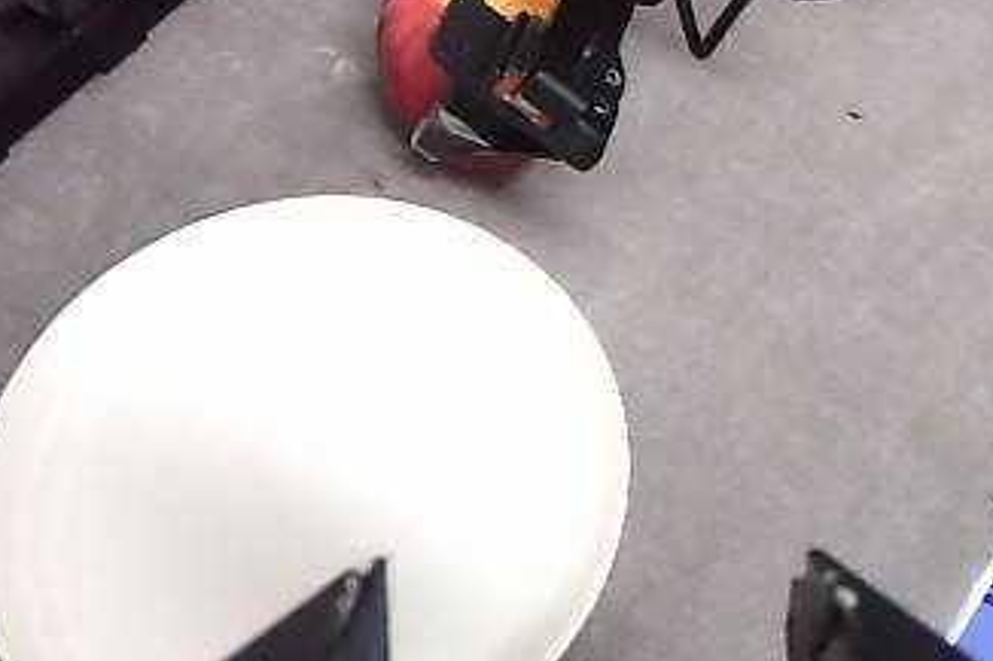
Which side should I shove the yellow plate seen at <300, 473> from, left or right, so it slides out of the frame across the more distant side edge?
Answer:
left
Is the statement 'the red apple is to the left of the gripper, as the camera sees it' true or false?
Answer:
true
